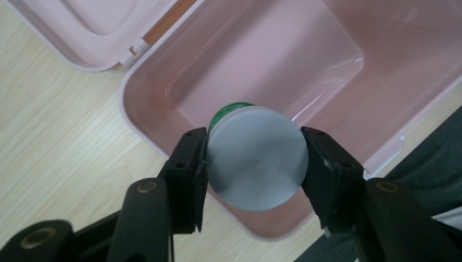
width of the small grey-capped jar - 0.04 m
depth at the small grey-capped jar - 0.09 m
